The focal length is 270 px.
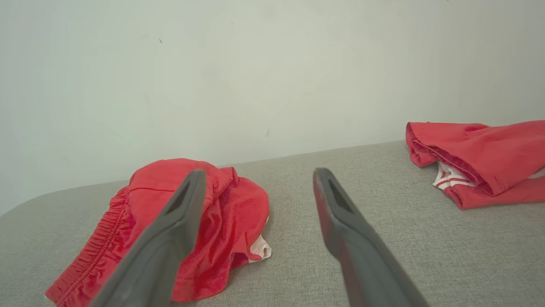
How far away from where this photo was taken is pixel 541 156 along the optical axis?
9.58 inches

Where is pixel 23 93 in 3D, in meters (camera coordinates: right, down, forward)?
(-0.645, -0.156, 0.685)

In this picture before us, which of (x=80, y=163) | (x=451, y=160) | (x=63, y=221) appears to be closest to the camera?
(x=451, y=160)

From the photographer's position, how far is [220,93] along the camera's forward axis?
614 millimetres

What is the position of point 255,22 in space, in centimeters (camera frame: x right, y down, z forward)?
(-3.3, -25.9, 55.3)

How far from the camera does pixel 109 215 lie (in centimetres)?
23.0

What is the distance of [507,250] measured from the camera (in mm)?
210

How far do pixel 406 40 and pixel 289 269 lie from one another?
0.494 meters

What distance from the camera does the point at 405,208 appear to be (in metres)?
0.276

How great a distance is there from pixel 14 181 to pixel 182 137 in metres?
0.603

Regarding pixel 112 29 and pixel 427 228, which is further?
pixel 112 29

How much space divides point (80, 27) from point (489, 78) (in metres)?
0.867

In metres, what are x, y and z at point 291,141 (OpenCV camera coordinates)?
(0.045, -0.028, 0.633)

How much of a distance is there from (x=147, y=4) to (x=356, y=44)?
43.4 centimetres

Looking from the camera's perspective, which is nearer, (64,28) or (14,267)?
(14,267)

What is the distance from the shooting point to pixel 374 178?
0.340 meters

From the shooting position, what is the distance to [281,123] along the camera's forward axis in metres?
0.621

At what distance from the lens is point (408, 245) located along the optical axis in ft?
0.767

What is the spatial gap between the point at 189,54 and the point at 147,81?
12.2 cm

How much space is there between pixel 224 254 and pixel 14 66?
798 millimetres

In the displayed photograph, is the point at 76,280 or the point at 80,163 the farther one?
the point at 80,163

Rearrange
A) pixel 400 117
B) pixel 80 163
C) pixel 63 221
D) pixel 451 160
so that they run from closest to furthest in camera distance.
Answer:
pixel 451 160, pixel 63 221, pixel 400 117, pixel 80 163

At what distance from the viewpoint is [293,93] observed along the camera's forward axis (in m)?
0.592
